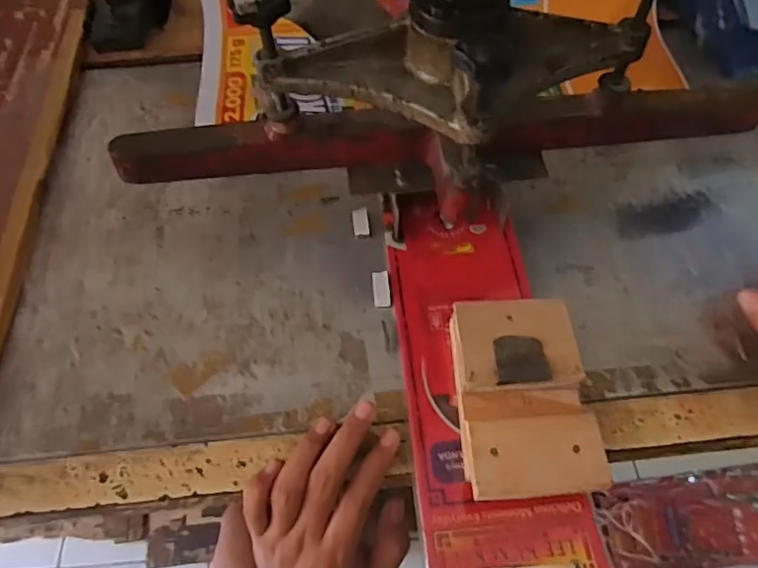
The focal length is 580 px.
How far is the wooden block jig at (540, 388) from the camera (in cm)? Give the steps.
Edges: (530, 299), (530, 498)
True span: about 12.9 cm
Span in the image = 498 - 299 = 199 px
Distance = focal length * true span / span in the image = 580 * 12.9 / 199 = 37.6 cm
